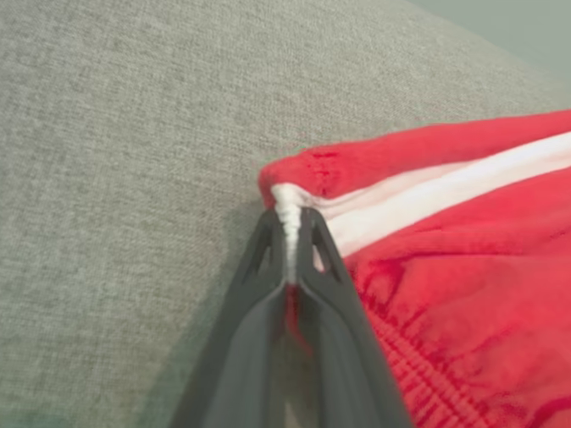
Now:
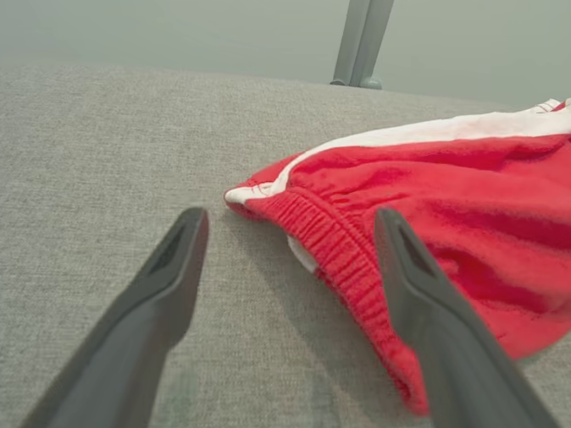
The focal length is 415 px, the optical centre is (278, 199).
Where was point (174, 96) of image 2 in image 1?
out of view
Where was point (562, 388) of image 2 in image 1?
out of view
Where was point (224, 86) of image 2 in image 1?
out of view
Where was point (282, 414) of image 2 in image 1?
out of view
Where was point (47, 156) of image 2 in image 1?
out of view
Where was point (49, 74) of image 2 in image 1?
out of view
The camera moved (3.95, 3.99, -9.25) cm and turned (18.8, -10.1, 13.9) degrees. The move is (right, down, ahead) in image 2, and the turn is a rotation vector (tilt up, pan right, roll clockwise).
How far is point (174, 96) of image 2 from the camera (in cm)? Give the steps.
Match in image 1: out of view, so can't triangulate
Depth ≈ 27.5 cm
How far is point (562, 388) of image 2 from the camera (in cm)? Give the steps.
Match in image 1: out of view, so can't triangulate
Depth ≈ 15.0 cm
